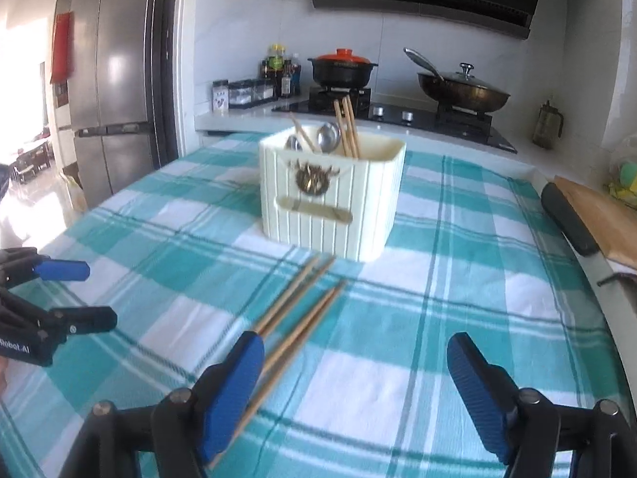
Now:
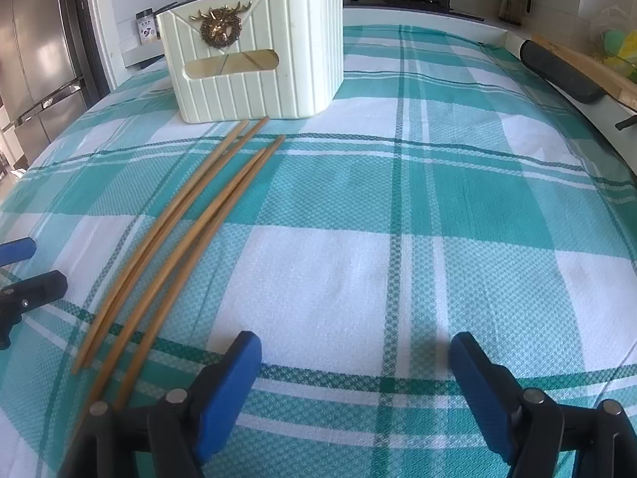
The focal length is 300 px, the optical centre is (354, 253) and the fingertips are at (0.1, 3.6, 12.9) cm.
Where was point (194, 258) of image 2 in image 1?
[286, 363]
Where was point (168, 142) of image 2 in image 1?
[254, 253]
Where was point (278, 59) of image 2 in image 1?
[352, 218]
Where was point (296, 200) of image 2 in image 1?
[354, 335]
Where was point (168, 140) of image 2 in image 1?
[254, 251]
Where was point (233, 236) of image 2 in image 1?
[312, 353]
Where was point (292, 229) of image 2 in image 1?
[351, 356]
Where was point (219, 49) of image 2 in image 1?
[308, 196]
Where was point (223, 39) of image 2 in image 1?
[313, 190]
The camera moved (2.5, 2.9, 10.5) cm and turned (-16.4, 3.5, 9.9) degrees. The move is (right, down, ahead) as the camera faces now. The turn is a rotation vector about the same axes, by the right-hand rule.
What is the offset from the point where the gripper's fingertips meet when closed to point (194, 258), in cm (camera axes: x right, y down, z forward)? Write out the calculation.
Match in image 1: (286, 363)
Lens distortion: too large to triangulate
Depth by eye ≈ 14.4 cm
Right of the camera ≈ -8.5 cm
Down from the camera ≈ 0.3 cm
Offset = (right, down, depth) − fingertips = (-8.5, 0.3, 14.4) − (0.1, 3.6, 12.9) = (-8.6, -3.3, 1.5) cm
Is that point where the fingertips would close? no
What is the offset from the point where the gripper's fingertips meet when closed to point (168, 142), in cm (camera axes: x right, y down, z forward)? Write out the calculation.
Match in image 1: (254, 253)
Lens distortion: too large to triangulate
Depth by eye ≈ 23.1 cm
Right of the camera ≈ -17.7 cm
Down from the camera ≈ -10.6 cm
Offset = (right, down, depth) − fingertips = (-17.7, -10.6, 23.1) − (0.1, 3.6, 12.9) = (-17.8, -14.2, 10.2) cm
Is that point where the fingertips would close? no
